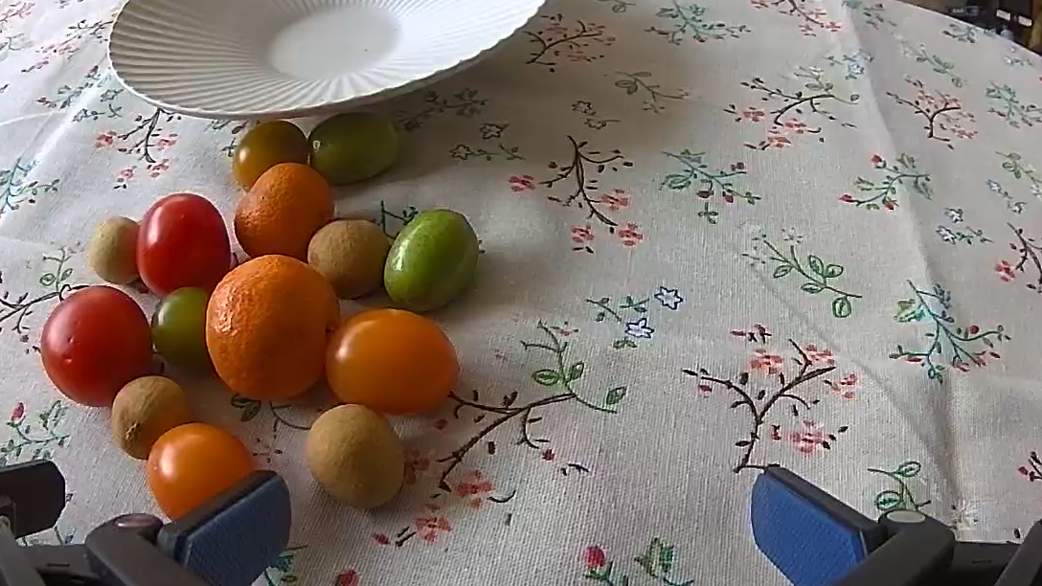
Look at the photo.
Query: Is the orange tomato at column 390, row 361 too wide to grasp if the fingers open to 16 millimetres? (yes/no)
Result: yes
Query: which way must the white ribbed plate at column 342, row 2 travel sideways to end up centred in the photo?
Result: right
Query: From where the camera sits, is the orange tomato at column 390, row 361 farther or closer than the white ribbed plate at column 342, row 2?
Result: closer
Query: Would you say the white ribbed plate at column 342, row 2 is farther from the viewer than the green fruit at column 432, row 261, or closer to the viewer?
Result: farther
